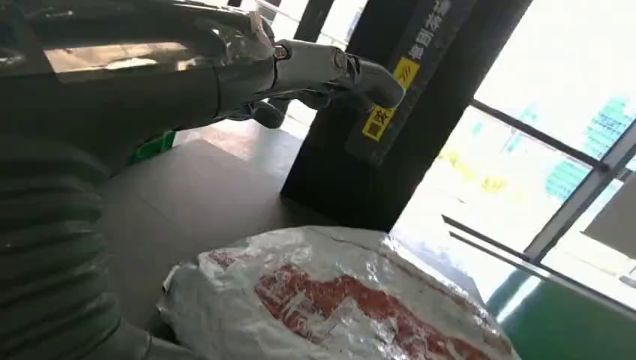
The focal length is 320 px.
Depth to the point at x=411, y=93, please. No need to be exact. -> The depth is 34 centimeters.
